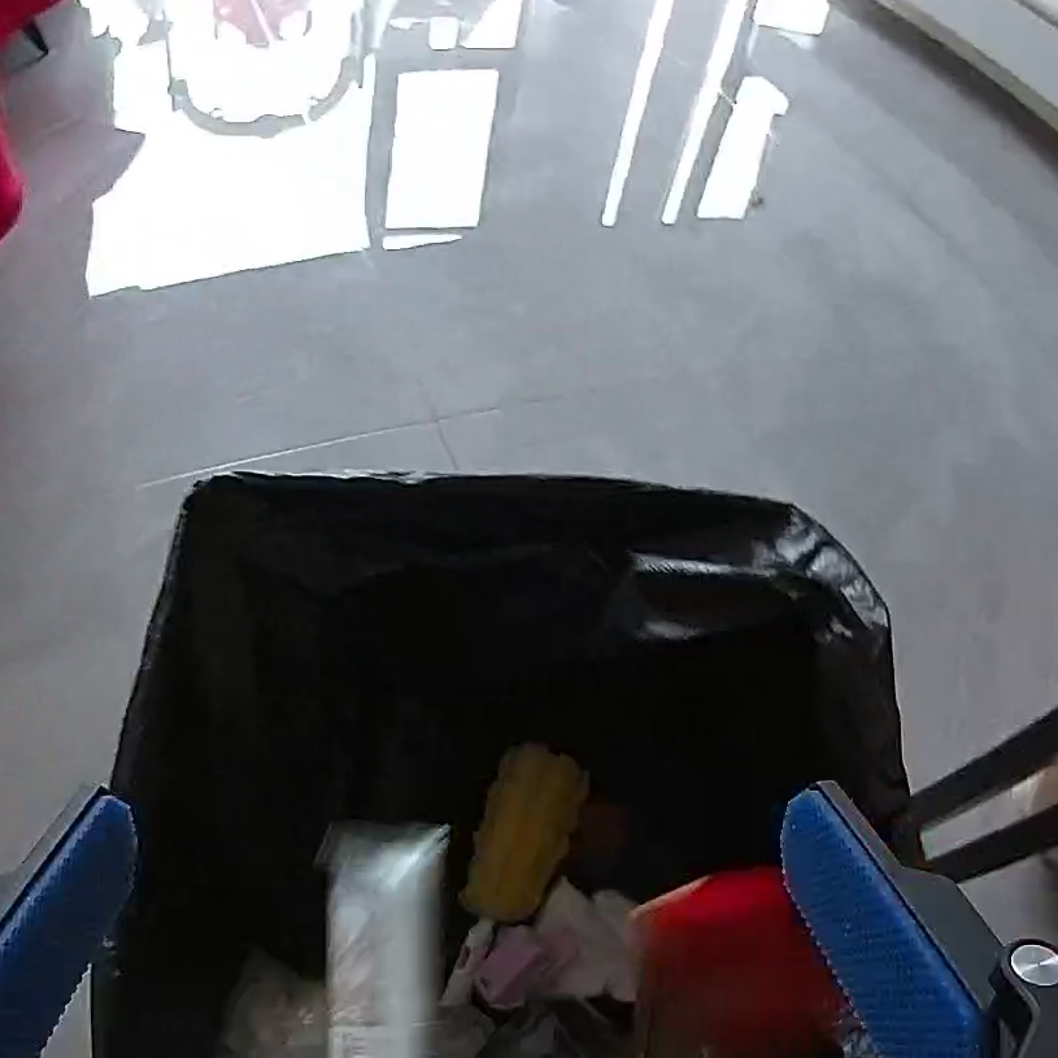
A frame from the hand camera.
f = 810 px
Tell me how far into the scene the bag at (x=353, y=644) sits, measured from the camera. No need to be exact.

About 407 mm.

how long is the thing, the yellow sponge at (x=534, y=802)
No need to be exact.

About 105 mm.

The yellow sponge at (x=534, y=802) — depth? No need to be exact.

About 455 mm.

